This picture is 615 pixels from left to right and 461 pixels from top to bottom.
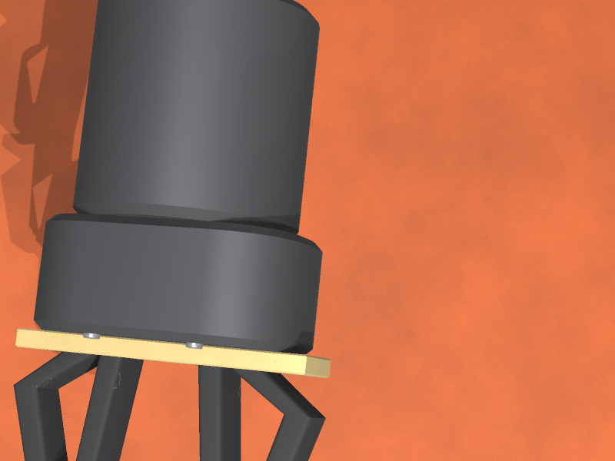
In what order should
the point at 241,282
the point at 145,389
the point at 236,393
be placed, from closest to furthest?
the point at 241,282
the point at 236,393
the point at 145,389

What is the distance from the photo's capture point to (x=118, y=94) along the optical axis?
418mm

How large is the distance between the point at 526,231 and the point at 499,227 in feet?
0.049

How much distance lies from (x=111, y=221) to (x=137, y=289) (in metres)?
0.023

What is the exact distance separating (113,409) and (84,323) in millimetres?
34

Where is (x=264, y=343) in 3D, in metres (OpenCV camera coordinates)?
(-0.012, 0.033, 0.407)

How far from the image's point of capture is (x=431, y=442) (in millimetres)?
746

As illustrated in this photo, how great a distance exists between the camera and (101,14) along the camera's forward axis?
17.05 inches

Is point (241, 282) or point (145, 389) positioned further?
point (145, 389)

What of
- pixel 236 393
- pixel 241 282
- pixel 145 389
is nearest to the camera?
pixel 241 282

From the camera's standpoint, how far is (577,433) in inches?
29.55

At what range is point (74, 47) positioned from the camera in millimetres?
765

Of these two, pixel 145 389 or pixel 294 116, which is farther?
pixel 145 389

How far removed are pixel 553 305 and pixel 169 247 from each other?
1.284ft

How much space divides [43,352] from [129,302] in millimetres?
345

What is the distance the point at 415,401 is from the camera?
74.9 centimetres

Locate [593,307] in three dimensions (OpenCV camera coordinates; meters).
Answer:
(0.155, 0.042, 0.760)

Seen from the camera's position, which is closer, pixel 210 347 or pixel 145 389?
pixel 210 347

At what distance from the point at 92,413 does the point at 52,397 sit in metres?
0.024

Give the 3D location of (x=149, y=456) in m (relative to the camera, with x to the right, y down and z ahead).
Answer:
(-0.084, 0.119, 0.738)

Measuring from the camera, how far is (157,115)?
0.411 m

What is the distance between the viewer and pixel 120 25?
42.2 centimetres

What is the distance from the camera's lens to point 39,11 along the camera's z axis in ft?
2.514
